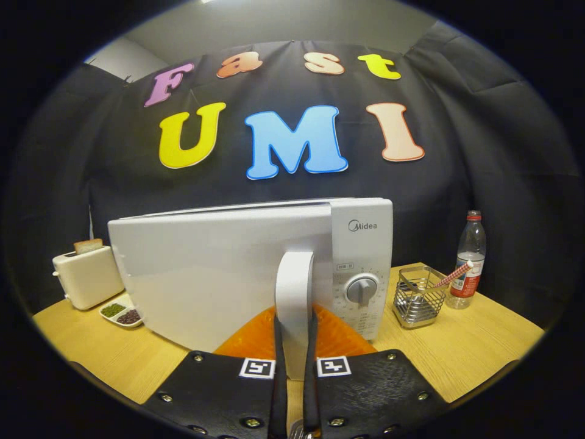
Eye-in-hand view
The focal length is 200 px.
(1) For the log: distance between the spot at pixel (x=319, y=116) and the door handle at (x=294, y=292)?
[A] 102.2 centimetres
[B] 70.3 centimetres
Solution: B
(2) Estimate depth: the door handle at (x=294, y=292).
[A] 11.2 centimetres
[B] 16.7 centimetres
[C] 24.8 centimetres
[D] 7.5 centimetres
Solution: A
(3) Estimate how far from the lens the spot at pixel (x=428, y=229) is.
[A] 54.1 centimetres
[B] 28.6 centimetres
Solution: A
